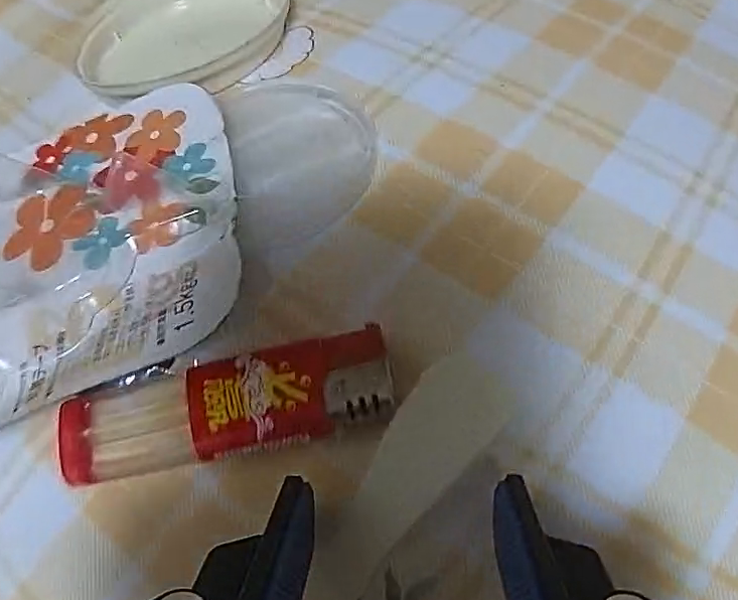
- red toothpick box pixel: 243,414
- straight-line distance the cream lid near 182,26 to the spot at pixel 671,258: 21 cm
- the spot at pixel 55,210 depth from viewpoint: 17 cm
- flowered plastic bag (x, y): 41,268
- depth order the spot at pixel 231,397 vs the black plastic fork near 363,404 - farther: Not found
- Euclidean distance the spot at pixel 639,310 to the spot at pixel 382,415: 7 cm
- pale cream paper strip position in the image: 404,459
